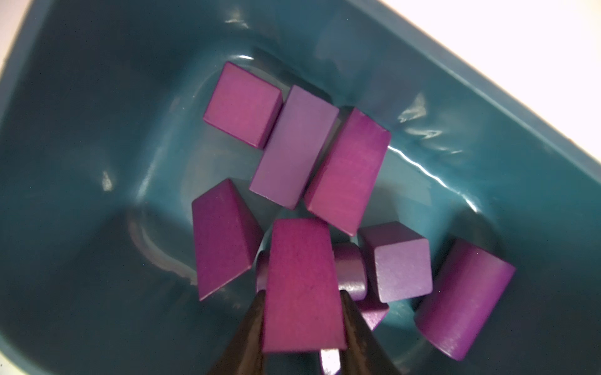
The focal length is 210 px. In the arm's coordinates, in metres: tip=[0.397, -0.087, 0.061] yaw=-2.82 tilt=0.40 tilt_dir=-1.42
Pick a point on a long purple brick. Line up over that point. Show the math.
Long purple brick: pixel (339, 192)
Spot straight below the gripper: (301, 302)
Error right in the image ≈ 0.023 m
Error up in the image ≈ 0.044 m
Image right, in the arm's axes = (cos(yaw), sin(yaw)) = (cos(-2.82), sin(-2.82)) = (-0.949, -0.316)
Image up, in the arm's axes = (-sin(yaw), cos(yaw)) = (0.316, -0.949)
Move = error right × image right + error up × image up = 0.023 × (-0.949, -0.316) + 0.044 × (0.316, -0.949) = (-0.008, -0.049) m
Goal = tip + move = (0.397, -0.087) + (-0.008, -0.049) = (0.389, -0.136) m
Distance to move = √((-0.008)² + (-0.049)²) = 0.050 m
Lined up already (within 0.02 m)? 0.050 ≥ 0.02, so no
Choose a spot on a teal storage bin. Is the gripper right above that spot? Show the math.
Teal storage bin: pixel (111, 152)
Spot straight below the gripper: (301, 302)
Error right in the image ≈ -0.092 m
Error up in the image ≈ 0.064 m
Image right, in the arm's axes = (cos(yaw), sin(yaw)) = (cos(-2.82), sin(-2.82)) = (-0.949, -0.316)
Image up, in the arm's axes = (-sin(yaw), cos(yaw)) = (0.316, -0.949)
Move = error right × image right + error up × image up = -0.092 × (-0.949, -0.316) + 0.064 × (0.316, -0.949) = (0.108, -0.032) m
Goal = tip + move = (0.397, -0.087) + (0.108, -0.032) = (0.505, -0.119) m
Distance to move = √(0.108² + (-0.032)²) = 0.113 m
Lined up (within 0.02 m)? 0.113 ≥ 0.02, so no
